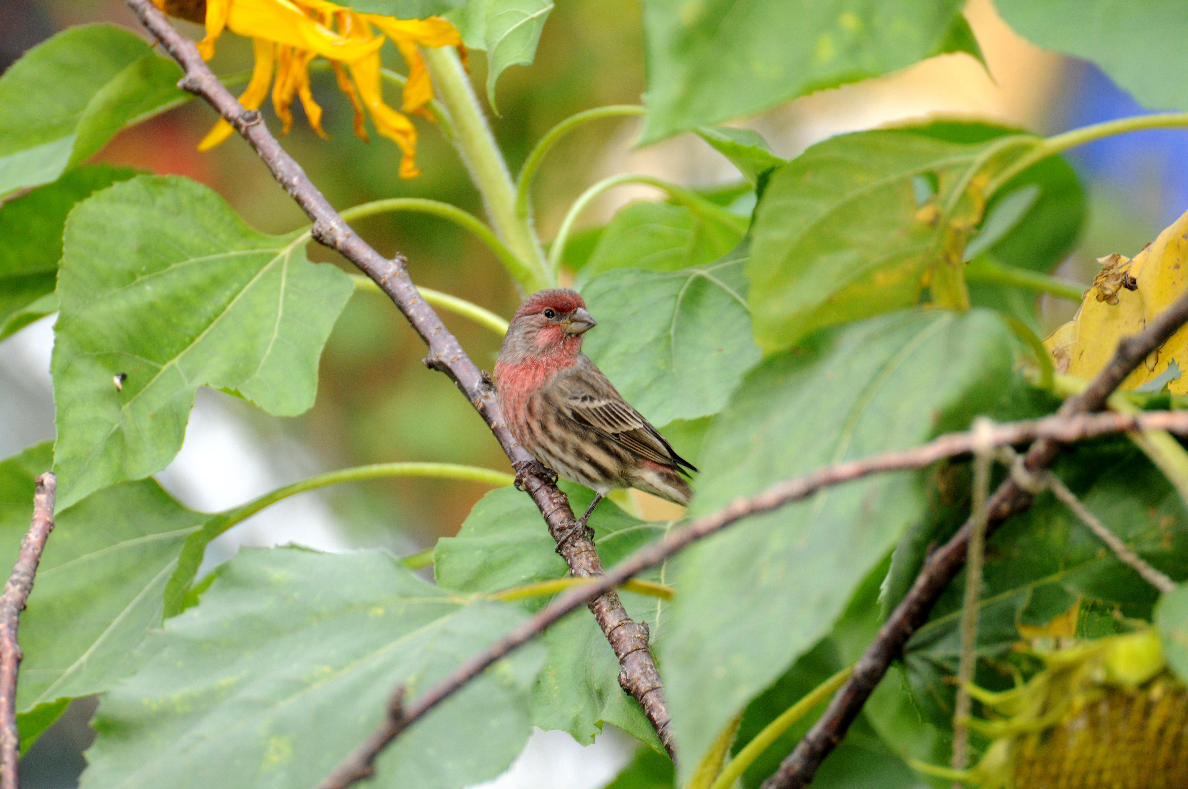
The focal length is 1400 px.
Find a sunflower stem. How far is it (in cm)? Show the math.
Location: (485, 165)
Edge pixels: (435, 49), (539, 289)
Size in pixels = √((539 − 435)² + (289 − 49)²) = 262 px
Physical size ≈ 14.4 cm
Depth = focal length × physical size / size in pixels = 1400 × 14.4 / 262 = 76.9 cm
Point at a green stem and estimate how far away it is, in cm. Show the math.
Location: (364, 475)
Edge pixels: (223, 514), (513, 475)
Size in pixels = √((513 − 223)² + (514 − 475)²) = 293 px
Physical size ≈ 14.8 cm
Depth = focal length × physical size / size in pixels = 1400 × 14.8 / 293 = 70.7 cm
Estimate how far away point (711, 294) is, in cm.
65.7
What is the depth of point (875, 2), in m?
0.45
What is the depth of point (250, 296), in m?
0.69
